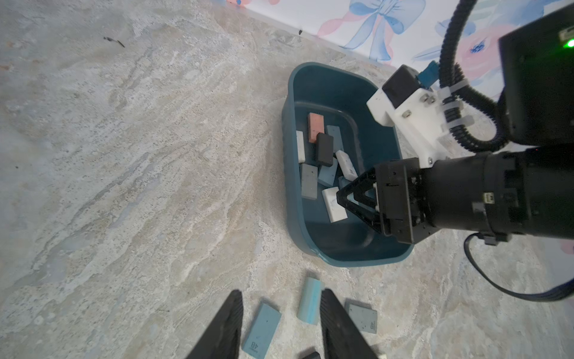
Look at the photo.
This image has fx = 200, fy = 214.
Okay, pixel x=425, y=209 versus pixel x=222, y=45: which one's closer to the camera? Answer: Pixel x=425, y=209
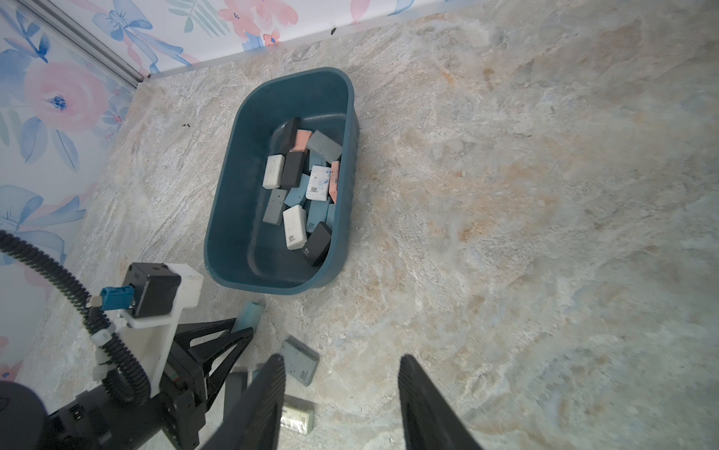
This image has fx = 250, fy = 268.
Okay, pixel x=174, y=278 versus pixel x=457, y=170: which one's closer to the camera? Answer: Pixel x=174, y=278
